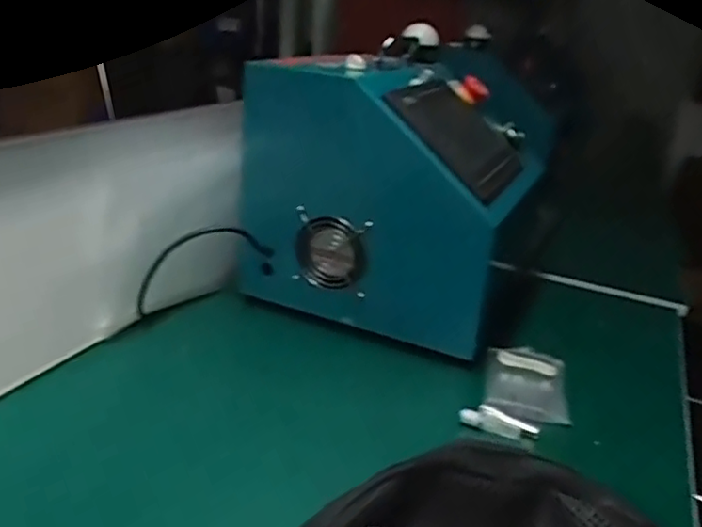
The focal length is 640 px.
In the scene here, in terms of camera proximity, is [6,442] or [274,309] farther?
[274,309]

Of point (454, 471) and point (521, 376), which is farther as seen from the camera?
point (521, 376)

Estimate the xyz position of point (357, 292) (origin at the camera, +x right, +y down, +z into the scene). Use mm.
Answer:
(7, 31, 701)

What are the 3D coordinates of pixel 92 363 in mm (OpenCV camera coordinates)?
(-259, 100, 646)

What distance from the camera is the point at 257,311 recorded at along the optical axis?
0.756m

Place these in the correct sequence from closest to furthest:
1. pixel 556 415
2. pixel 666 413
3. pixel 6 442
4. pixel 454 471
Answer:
pixel 454 471 < pixel 6 442 < pixel 556 415 < pixel 666 413

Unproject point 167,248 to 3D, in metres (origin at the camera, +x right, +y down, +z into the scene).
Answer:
(-0.193, -0.015, 0.679)

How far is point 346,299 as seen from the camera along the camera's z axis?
70.9 cm

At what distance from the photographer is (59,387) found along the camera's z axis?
613 mm

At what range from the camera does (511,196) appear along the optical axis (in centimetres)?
71.3

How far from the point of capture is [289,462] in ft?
2.077

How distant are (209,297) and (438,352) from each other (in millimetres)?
275

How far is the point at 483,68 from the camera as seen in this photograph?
121.2cm

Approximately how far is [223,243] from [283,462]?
0.252 meters

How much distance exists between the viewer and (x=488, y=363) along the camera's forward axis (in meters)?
0.676

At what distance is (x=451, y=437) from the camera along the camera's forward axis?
0.588 m

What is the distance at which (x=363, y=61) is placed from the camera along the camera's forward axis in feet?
2.304

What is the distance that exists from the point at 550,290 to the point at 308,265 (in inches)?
16.18

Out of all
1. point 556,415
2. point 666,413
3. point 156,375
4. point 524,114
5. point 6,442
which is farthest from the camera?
point 524,114

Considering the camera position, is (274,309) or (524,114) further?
(524,114)

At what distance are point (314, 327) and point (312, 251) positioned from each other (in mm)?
94

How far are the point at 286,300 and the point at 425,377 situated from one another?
0.614ft

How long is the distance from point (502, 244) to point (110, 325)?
0.539 m
